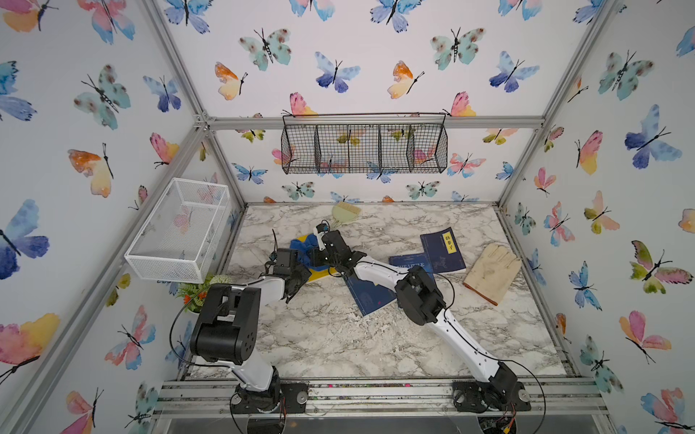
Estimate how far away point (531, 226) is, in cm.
107.3
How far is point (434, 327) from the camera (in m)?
0.675
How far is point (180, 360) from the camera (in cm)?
85.7
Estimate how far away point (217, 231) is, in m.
0.719
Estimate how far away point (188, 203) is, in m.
0.813
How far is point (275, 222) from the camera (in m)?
1.173
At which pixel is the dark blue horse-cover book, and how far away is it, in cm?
(441, 248), 106.9 cm
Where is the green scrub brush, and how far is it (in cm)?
(343, 212), 120.3 cm
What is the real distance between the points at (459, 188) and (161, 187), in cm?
108.0
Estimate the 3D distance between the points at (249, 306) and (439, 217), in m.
0.905
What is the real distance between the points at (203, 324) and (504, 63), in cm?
104.3
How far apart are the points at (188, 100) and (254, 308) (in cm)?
76.2
